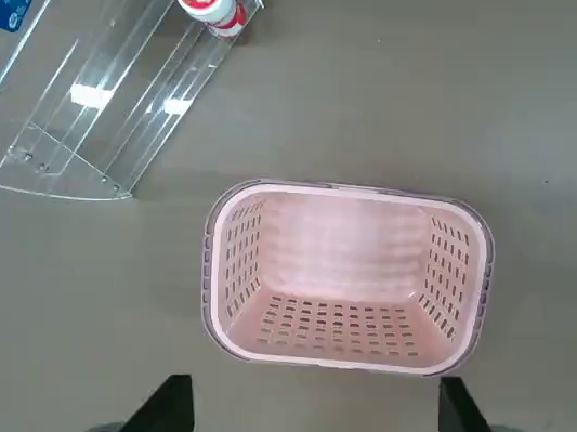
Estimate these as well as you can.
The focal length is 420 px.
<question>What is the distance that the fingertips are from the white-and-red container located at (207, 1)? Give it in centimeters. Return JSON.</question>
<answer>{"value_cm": 42.6}</answer>
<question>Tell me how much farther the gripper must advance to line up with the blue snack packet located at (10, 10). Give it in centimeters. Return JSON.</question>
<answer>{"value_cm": 21.2}</answer>
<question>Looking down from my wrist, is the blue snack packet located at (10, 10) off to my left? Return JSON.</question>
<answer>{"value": true}</answer>
